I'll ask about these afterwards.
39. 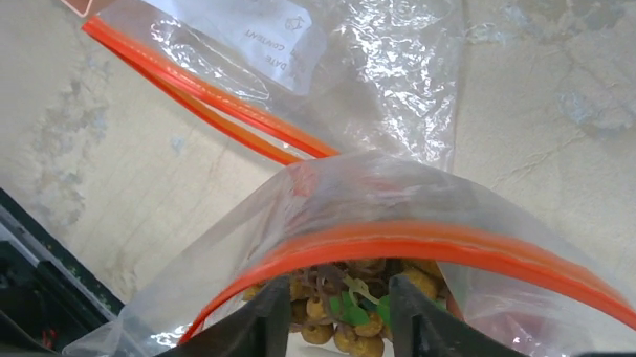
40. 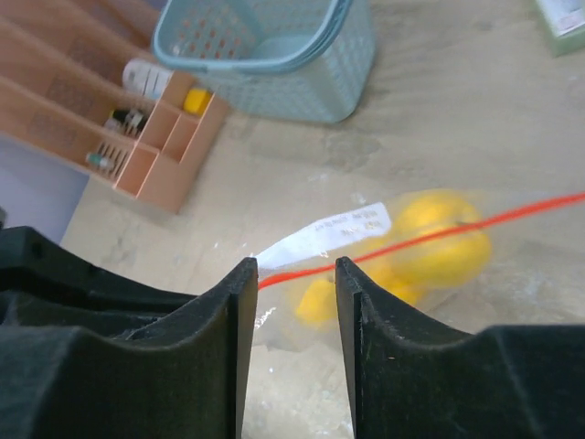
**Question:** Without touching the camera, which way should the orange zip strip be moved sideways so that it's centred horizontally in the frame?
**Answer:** left

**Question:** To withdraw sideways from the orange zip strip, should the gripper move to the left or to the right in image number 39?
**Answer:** right

